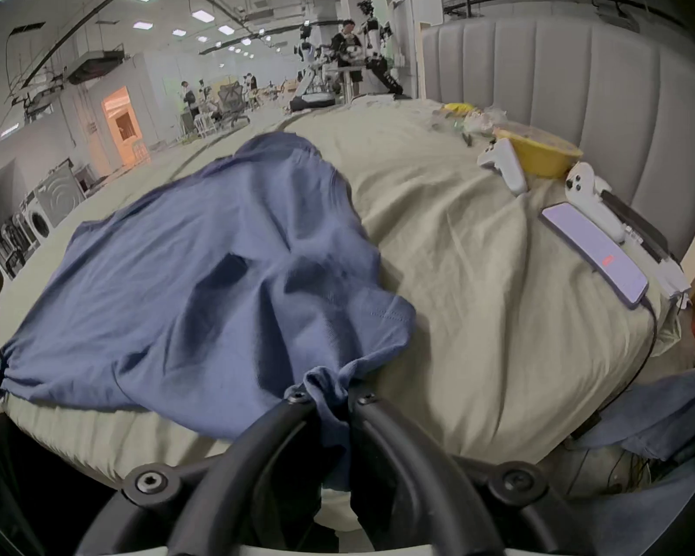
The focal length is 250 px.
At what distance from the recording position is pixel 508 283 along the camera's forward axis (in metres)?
0.175

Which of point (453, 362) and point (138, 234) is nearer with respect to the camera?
point (453, 362)

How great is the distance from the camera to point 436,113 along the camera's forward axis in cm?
62.5

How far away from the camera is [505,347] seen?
0.142 meters

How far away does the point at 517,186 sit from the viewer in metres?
0.274

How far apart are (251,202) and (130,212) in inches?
13.50

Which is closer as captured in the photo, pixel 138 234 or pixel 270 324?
pixel 270 324

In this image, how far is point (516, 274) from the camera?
0.593ft

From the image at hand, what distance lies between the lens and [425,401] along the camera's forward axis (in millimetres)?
129

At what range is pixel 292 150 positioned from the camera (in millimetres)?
391

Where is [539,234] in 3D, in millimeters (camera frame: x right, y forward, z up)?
(209, 214, 47)

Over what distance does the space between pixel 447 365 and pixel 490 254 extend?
0.116 meters

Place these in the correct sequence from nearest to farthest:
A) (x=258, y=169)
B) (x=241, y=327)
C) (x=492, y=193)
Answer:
(x=241, y=327) → (x=492, y=193) → (x=258, y=169)

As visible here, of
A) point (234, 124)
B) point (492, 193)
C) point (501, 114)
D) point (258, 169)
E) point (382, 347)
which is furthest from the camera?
point (234, 124)

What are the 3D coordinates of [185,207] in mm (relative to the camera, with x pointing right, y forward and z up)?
(-253, 322, 110)

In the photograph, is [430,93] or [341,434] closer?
[341,434]

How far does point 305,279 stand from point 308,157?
26.1 cm

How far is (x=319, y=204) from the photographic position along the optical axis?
26.0 centimetres

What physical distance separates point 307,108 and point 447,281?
399.2 cm

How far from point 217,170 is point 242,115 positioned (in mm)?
5552

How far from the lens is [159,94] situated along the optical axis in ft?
13.030

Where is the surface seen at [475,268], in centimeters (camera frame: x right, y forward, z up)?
(10.7, 19.1, 0.8)

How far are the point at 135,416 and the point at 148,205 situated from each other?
0.427 m
